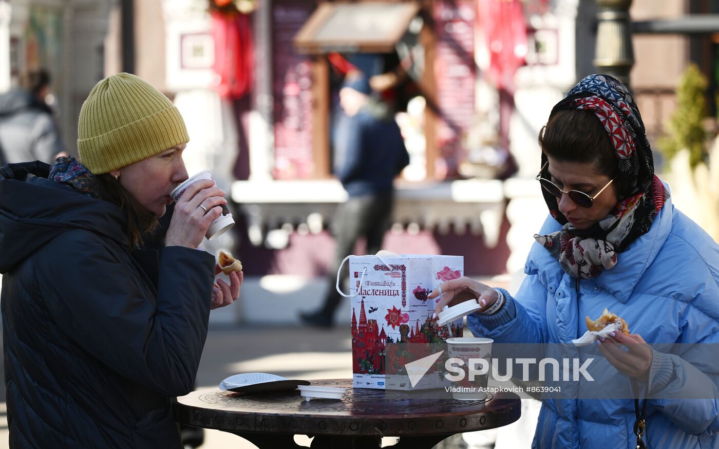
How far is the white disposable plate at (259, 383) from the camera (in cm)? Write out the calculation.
Edges: (220, 382), (309, 382)
Actual size ≈ 25.4 cm
Size in the image = 309 − 220 = 89 px
Focal length ≈ 2030 px
Depth = focal length × actual size ÷ size in the image = 2030 × 25.4 ÷ 89 = 579.3 cm
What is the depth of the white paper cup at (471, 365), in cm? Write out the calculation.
Edges: (469, 337), (469, 400)
Actual size ≈ 16.8 cm
Size in the image = 400 − 337 = 63 px
Depth = focal length × actual size ÷ size in the image = 2030 × 16.8 ÷ 63 = 541.3 cm
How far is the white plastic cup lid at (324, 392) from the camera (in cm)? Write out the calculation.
Edges: (299, 390), (345, 391)
Actual size ≈ 12.8 cm
Size in the image = √((345 − 299)² + (391 − 390)²) = 46 px
Depth = focal length × actual size ÷ size in the image = 2030 × 12.8 ÷ 46 = 564.9 cm
